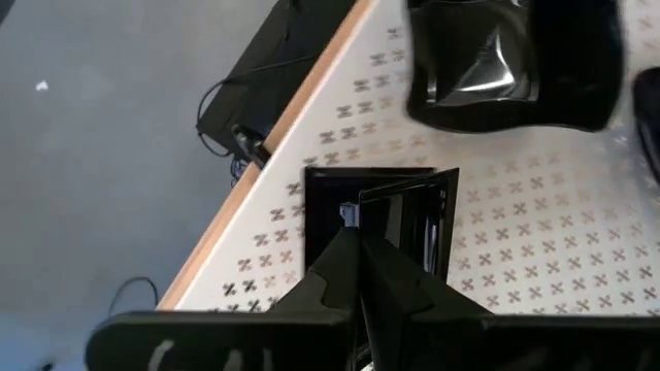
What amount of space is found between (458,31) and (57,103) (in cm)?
150.9

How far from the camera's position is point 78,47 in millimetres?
1199

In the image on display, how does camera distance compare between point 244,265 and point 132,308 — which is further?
point 132,308

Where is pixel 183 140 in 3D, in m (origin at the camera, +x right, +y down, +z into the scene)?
(-0.535, -0.171, 1.193)

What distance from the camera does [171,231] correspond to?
1201mm

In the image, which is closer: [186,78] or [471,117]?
[471,117]

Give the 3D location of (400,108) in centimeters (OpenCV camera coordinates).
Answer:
(3.5, -4.1, 17.2)

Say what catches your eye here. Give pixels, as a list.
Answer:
- small square black plate (407, 211)

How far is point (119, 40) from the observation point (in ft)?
3.92

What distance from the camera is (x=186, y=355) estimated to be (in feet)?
0.12

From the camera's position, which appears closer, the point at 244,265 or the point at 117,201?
the point at 244,265

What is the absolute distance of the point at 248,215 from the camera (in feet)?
0.57

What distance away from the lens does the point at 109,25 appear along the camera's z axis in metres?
1.20

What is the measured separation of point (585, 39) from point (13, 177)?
5.465 ft

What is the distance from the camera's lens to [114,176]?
120.2 cm

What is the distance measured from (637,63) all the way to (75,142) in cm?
150.7

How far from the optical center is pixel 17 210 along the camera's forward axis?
1214mm

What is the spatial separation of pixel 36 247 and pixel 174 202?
0.55 m
